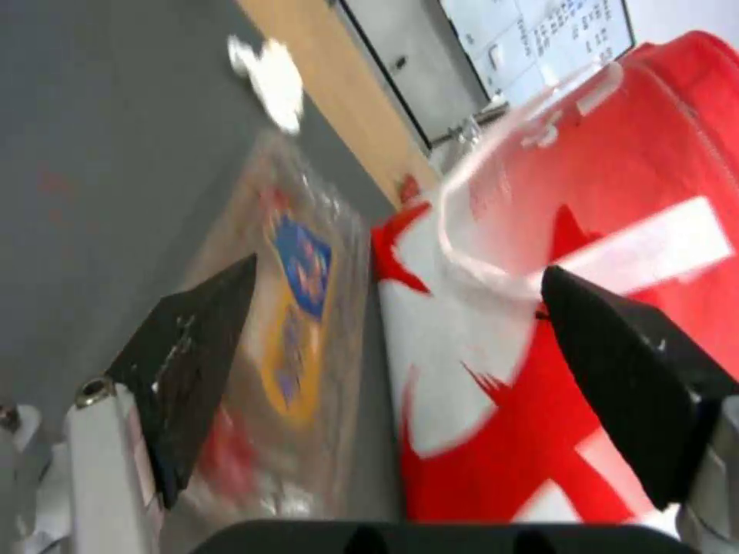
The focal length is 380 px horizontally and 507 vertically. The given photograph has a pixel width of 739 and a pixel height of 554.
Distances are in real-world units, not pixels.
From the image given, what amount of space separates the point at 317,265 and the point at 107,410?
0.260 m

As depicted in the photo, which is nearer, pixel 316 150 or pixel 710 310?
pixel 710 310

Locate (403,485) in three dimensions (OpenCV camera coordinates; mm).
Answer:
(29, 128, 308)

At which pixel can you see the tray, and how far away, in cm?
[300,308], 28.6 cm

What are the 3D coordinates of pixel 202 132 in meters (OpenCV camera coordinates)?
(-0.118, -0.078, 0.265)

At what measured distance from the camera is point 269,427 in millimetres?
224

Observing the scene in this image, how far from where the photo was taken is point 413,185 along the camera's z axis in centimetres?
60.4

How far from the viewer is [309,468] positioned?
0.239 meters

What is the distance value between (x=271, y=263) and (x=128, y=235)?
98 mm

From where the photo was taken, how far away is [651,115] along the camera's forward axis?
0.211 m

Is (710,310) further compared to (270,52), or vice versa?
(270,52)

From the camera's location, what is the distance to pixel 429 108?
3142 mm

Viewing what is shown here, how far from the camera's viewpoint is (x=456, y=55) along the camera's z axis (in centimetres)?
290.1

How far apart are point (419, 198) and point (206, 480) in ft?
0.957

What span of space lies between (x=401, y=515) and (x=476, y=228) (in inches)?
7.14

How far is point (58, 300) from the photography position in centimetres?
15.9

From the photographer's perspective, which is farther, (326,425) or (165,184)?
(326,425)

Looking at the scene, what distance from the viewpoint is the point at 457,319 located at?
0.931 ft
